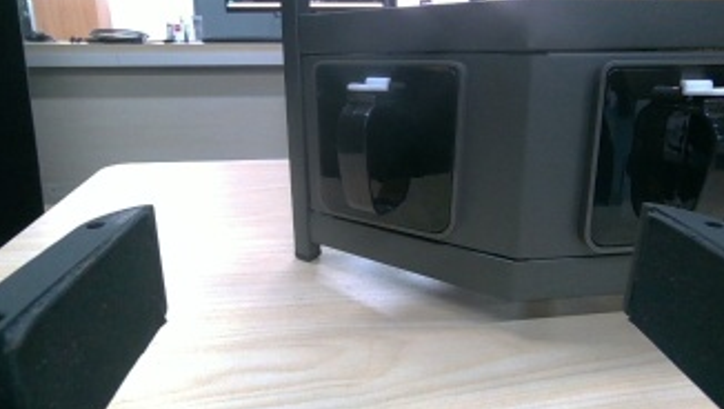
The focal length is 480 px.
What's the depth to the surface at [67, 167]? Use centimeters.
Maybe 150.3 cm.
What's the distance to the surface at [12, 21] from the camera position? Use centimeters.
Estimated at 109.9 cm.
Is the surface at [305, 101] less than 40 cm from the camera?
Yes
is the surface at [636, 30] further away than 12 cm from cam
Yes
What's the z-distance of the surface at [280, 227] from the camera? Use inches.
That's 12.6 in.
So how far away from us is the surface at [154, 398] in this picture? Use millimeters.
Approximately 161 mm.
